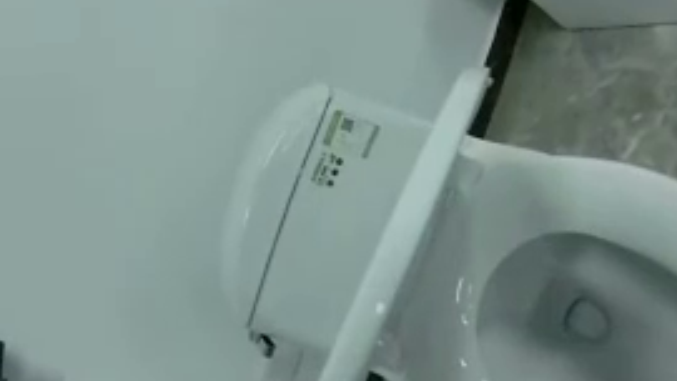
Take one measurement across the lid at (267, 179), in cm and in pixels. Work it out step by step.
Real size ≈ 32.4 cm
Opposite edges: (226, 294), (301, 89)
Size in pixels = √((301 − 226)² + (294 − 89)²) = 218 px
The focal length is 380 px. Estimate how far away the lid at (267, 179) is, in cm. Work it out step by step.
Distance from the camera = focal length × real size ÷ size in pixels = 380 × 32.4 ÷ 218 = 56.5 cm
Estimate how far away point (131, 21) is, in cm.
64.0
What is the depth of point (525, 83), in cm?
94.7
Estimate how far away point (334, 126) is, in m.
0.514
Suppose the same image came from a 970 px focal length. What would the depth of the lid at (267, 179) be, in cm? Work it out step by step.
Distance from the camera = focal length × real size ÷ size in pixels = 970 × 32.4 ÷ 218 = 144.2 cm
